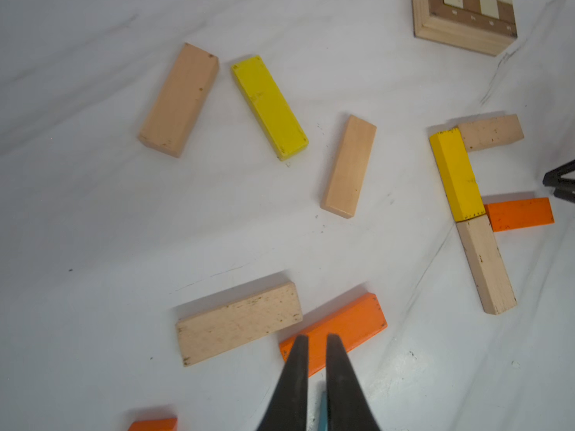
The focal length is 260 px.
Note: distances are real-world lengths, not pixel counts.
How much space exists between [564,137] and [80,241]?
52.9cm

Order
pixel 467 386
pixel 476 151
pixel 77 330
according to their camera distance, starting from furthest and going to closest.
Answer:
pixel 476 151 → pixel 467 386 → pixel 77 330

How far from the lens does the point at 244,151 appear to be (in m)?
0.24

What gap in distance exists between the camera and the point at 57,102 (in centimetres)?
22.2

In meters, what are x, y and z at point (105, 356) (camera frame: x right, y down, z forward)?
(-0.125, 0.092, 0.204)

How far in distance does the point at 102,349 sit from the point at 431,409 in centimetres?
27.0

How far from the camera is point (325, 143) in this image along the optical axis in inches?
9.80

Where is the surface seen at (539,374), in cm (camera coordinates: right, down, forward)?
(26.1, 15.4, 24.9)

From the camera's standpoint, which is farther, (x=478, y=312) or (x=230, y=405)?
(x=478, y=312)

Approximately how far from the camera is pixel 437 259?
24.9 cm

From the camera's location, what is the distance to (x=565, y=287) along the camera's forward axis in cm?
26.7

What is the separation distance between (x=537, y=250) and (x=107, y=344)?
0.42m

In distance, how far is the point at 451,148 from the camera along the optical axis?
0.25 metres

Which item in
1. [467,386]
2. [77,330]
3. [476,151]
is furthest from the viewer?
[476,151]

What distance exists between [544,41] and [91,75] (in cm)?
53.6

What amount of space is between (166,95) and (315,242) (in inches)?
6.57

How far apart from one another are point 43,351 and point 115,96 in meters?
0.18

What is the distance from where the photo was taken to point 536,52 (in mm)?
309

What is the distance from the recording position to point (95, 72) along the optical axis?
0.751ft

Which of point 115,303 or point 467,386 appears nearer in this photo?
point 115,303

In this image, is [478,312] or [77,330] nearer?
[77,330]

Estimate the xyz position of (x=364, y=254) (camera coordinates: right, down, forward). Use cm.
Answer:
(7.3, 3.4, 23.9)

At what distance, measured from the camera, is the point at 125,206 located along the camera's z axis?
218mm
